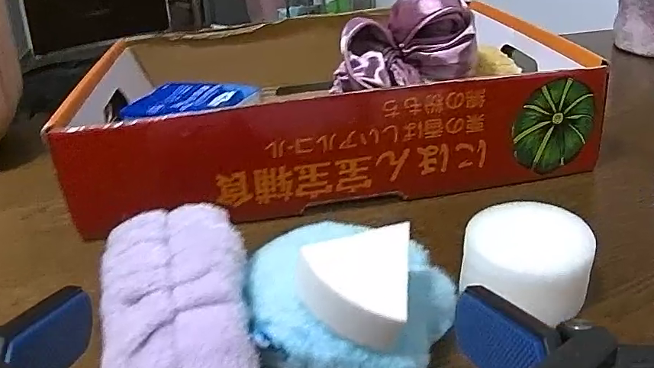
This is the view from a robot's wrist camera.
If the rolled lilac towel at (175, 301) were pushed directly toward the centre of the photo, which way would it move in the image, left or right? right
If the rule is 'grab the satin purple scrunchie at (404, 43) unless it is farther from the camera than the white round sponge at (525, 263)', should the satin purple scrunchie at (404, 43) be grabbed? no
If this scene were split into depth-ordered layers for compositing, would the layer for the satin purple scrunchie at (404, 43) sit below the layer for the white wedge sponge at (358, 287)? yes
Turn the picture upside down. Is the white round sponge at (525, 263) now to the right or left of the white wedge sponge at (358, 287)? left
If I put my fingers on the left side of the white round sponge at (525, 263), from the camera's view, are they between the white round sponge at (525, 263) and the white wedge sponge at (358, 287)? yes
